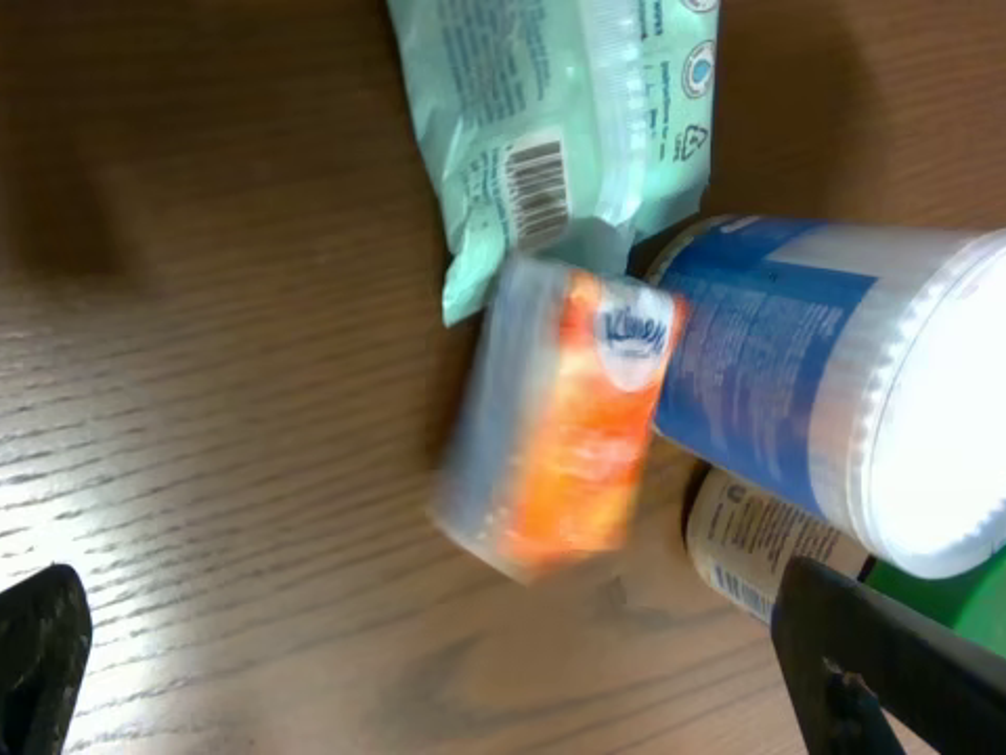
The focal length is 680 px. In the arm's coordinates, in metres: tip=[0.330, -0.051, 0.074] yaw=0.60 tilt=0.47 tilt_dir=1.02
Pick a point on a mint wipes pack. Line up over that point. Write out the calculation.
Mint wipes pack: pixel (558, 84)
Where the gripper would land: (278, 441)
Error right in the picture ≈ 0.061 m
Error up in the picture ≈ 0.083 m
Picture right, in the arm's axes = (cos(yaw), sin(yaw)) = (cos(0.60), sin(0.60)) = (0.825, 0.565)
Picture up, in the arm's axes = (-sin(yaw), cos(yaw)) = (-0.565, 0.825)
Move = error right * picture right + error up * picture up = 0.061 * (0.825, 0.565) + 0.083 * (-0.565, 0.825) = (0.003, 0.103) m
Goal = tip + move = (0.330, -0.051) + (0.003, 0.103) = (0.333, 0.052) m
Distance to move = sqrt(0.003^2 + 0.103^2) = 0.103 m
Lined up already (within 0.02 m)? 0.103 >= 0.02, so no
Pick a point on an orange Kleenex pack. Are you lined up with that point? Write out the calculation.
Orange Kleenex pack: pixel (554, 433)
Where the gripper would land: (278, 441)
Error right in the picture ≈ 0.060 m
Error up in the picture ≈ 0.004 m
Picture right, in the arm's axes = (cos(yaw), sin(yaw)) = (cos(0.60), sin(0.60)) = (0.825, 0.565)
Picture up, in the arm's axes = (-sin(yaw), cos(yaw)) = (-0.565, 0.825)
Move = error right * picture right + error up * picture up = 0.060 * (0.825, 0.565) + 0.004 * (-0.565, 0.825) = (0.047, 0.037) m
Goal = tip + move = (0.330, -0.051) + (0.047, 0.037) = (0.377, -0.014) m
Distance to move = sqrt(0.047^2 + 0.037^2) = 0.060 m
Lined up (within 0.02 m)? 0.060 >= 0.02, so no
